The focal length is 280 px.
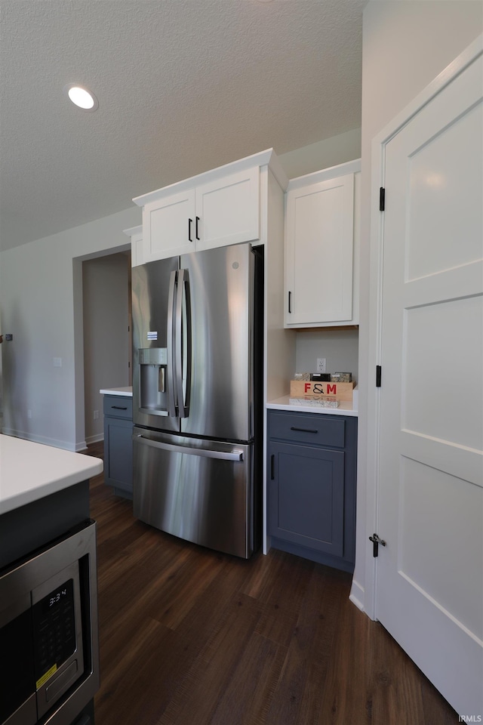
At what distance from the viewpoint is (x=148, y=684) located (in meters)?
1.03

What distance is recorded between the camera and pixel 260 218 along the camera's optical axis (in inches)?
65.0

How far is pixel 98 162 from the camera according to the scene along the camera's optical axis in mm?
2377

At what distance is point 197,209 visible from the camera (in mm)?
1826

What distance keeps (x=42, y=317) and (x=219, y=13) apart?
3808 mm

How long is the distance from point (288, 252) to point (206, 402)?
111 cm

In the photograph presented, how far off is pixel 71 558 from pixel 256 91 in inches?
94.1

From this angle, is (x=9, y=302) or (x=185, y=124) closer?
(x=185, y=124)

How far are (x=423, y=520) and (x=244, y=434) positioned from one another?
867 millimetres

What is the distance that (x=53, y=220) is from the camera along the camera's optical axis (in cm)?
340

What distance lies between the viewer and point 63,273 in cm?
365

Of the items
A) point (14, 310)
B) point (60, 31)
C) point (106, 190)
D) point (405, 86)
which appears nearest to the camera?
point (405, 86)

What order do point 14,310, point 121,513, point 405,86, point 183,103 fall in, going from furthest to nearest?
1. point 14,310
2. point 121,513
3. point 183,103
4. point 405,86

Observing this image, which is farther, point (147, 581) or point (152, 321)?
point (152, 321)

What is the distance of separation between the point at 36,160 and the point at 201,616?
11.1 ft

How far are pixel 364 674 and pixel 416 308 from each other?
4.54ft

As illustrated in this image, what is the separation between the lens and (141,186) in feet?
8.91

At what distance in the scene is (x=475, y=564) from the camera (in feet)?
2.88

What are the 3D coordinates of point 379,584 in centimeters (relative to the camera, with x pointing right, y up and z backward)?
(61, -98, -124)

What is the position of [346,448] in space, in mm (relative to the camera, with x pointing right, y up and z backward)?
(538, -445, -1452)

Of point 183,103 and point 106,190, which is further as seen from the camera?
point 106,190

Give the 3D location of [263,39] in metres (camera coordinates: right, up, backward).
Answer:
(0.11, 1.64, -1.43)

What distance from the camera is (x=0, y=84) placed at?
1.66 m
